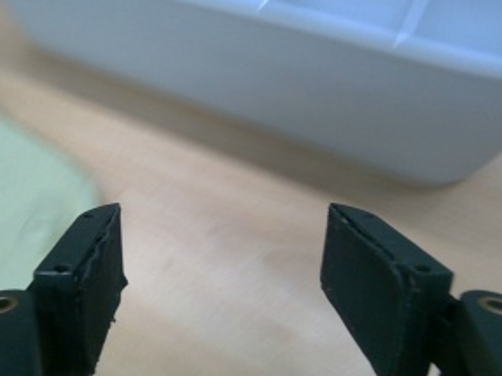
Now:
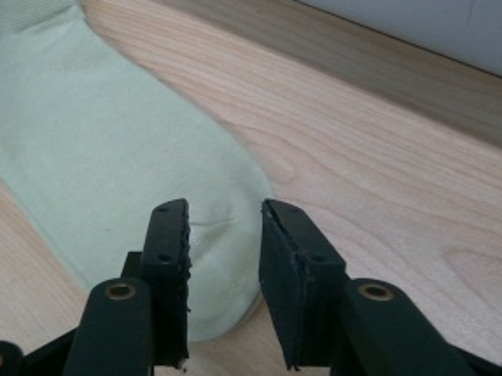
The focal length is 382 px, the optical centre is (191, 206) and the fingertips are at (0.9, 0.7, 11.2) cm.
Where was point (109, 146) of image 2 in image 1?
out of view
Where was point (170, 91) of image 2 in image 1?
[36, 141]
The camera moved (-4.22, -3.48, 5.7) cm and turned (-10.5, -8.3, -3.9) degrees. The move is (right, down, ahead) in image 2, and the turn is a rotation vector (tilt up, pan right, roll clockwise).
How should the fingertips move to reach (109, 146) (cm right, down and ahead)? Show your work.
In image 1: out of view, so can't triangulate
Depth ≈ 16.0 cm
Right of the camera = (x − centre x) × depth ÷ focal length = (109 − 191) × 16.0 ÷ 382 = -3.4 cm
Down from the camera = (y − centre y) × depth ÷ focal length = (146 − 206) × 16.0 ÷ 382 = -2.5 cm
Offset = (right, down, depth) − fingertips = (-3.4, -2.5, 16.0) − (0.9, 0.7, 11.2) = (-4.3, -3.2, 4.8) cm
Between the fingers? no
